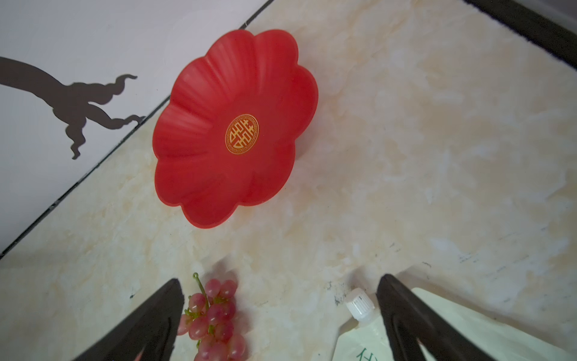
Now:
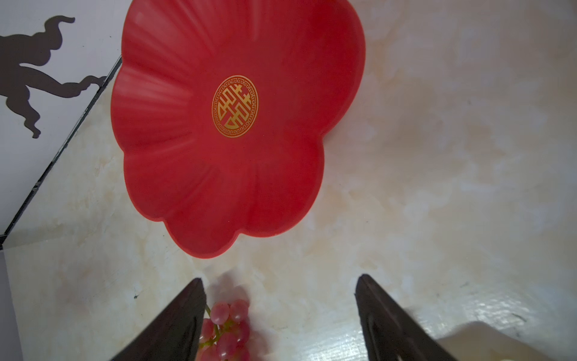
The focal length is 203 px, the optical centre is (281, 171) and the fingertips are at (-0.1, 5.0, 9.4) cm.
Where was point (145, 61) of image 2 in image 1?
[184, 103]
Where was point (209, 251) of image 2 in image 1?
[214, 222]
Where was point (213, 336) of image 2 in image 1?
[202, 308]
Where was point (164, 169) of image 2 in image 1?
[185, 174]
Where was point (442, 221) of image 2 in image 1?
[375, 202]
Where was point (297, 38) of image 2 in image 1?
[286, 92]
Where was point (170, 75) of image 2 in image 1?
[199, 113]
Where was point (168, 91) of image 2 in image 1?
[196, 123]
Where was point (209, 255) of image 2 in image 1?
[213, 224]
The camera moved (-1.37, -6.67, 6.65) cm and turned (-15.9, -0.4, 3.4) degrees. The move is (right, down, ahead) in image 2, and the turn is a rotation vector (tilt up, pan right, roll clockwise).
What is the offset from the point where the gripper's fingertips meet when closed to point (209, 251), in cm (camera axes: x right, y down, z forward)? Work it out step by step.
Same point in image 1: (214, 222)
Lens distortion: small
Without the rotation = (214, 222) rotated by (15.9, 0.4, -3.4) degrees = (219, 168)
Parallax in y = 168 - 251 = -83 px
Pixels from centre = 168 - 171 = -3 px
Depth = (focal length * move down - pixels from centre * move ahead) / parallax = (203 * (-6.67) - (-3) * 6.65) / (-83) = (-1354.01 - (-19.95)) / (-83) = -1334.06 / (-83) = 16.1 cm
Right of the camera ≈ -5.6 cm
Down from the camera ≈ 5.9 cm
From the fingertips = (right, down, depth) - fingertips = (-5.6, 5.9, 16.1) - (-0.1, 5.0, 9.4) = (-5.5, 0.9, 6.7) cm
Would closing now pinch that exact spot? no
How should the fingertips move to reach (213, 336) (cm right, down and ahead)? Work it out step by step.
Same point in image 1: (202, 308)
Lens distortion: small
Without the rotation = (202, 308) rotated by (15.9, 0.4, -3.4) degrees = (219, 241)
Parallax in y = 241 - 336 = -95 px
Pixels from centre = 241 - 171 = 70 px
Depth = (focal length * move down - pixels from centre * move ahead) / parallax = (203 * (-6.67) - 70 * 6.65) / (-95) = (-1354.01 - 465.5) / (-95) = -1819.51 / (-95) = 19.2 cm
Right of the camera ≈ -6.4 cm
Down from the camera ≈ 14.7 cm
From the fingertips = (right, down, depth) - fingertips = (-6.4, 14.7, 19.2) - (-0.1, 5.0, 9.4) = (-6.3, 9.7, 9.8) cm
Would closing now pinch that exact spot? no
